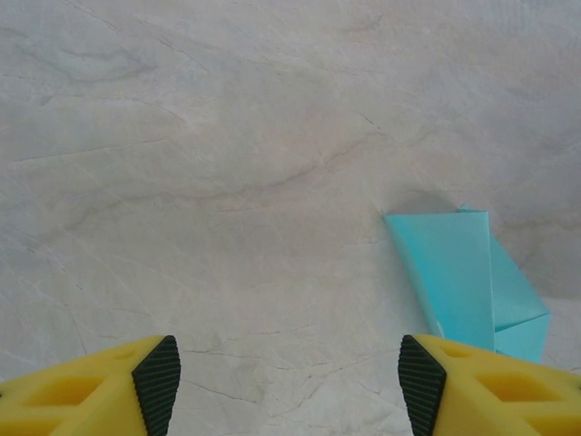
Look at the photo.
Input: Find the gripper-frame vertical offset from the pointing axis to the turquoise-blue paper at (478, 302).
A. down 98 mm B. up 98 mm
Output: A
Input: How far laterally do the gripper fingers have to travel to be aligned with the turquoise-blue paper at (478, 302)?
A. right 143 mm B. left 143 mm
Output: A
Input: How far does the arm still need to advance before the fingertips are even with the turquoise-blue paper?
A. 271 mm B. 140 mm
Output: B
